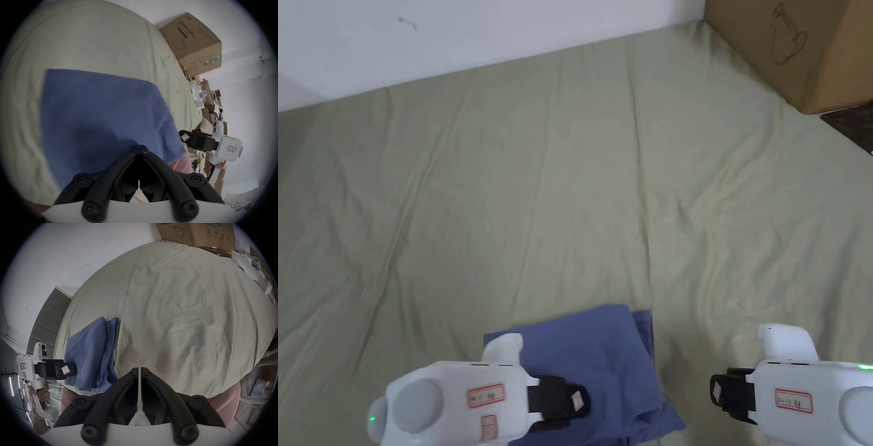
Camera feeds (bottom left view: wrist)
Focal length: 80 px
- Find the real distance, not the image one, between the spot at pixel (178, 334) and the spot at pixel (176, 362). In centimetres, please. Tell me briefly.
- 4.8 centimeters or so.
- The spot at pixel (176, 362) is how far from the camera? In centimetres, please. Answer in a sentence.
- That's 11.9 centimeters.
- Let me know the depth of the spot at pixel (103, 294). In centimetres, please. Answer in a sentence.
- Its depth is about 31.3 centimeters.
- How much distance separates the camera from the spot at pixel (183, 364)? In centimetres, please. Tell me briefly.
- 11.3 centimeters, roughly.
